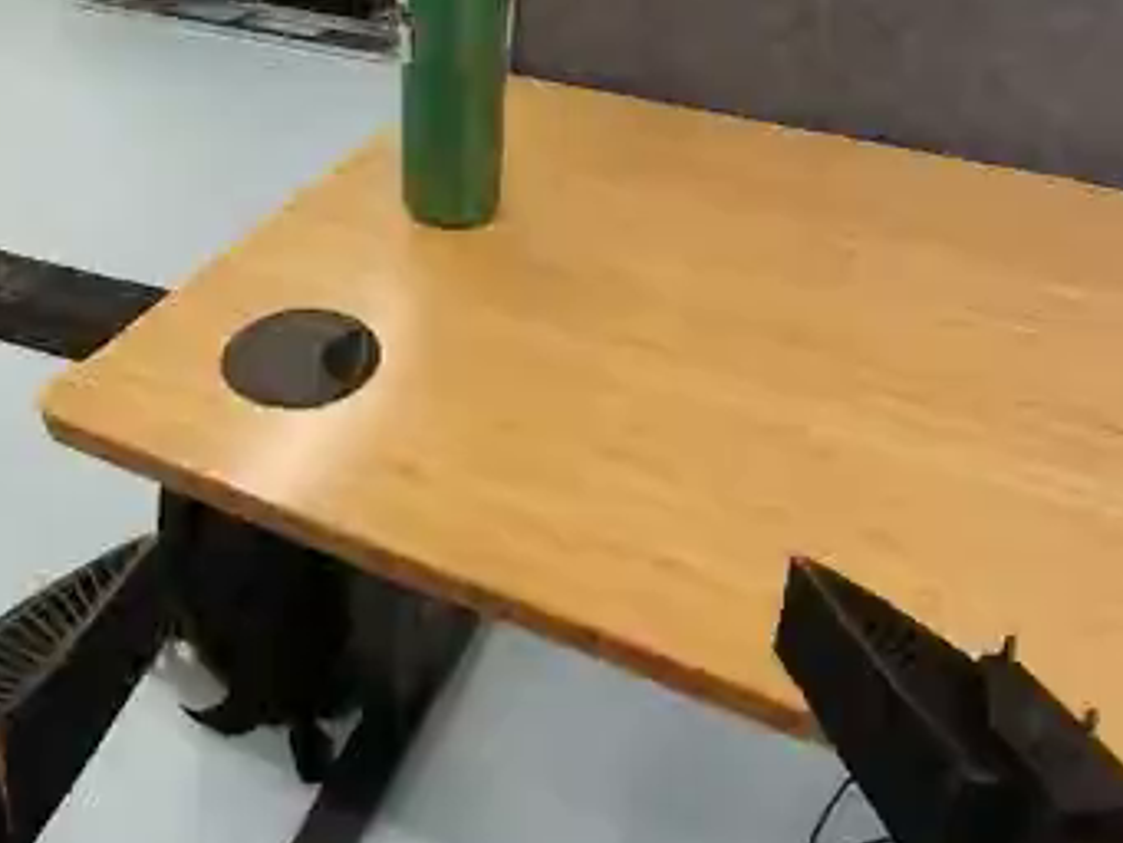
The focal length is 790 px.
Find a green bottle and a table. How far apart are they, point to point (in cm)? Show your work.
Green bottle: at (459, 90), depth: about 52.5 cm
Table: at (801, 360), depth: about 49.2 cm
Difference across the image: about 28.2 cm
Depth difference = 52.5 - 49.2 = 3.3 cm
Straight-line distance = sqrt(difference across the image^2 + depth difference^2) = sqrt(28.2^2 + 3.3^2) = 28.4 cm
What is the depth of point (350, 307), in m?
0.520
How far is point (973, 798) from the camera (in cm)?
11.4
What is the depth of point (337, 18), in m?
3.059
